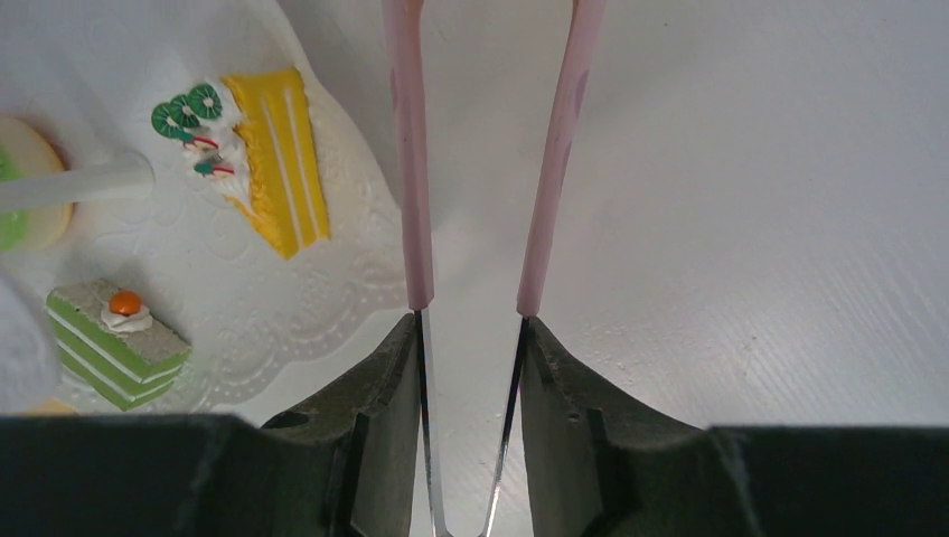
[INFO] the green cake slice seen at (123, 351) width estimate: 0.049 metres
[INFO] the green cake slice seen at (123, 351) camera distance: 0.240 metres
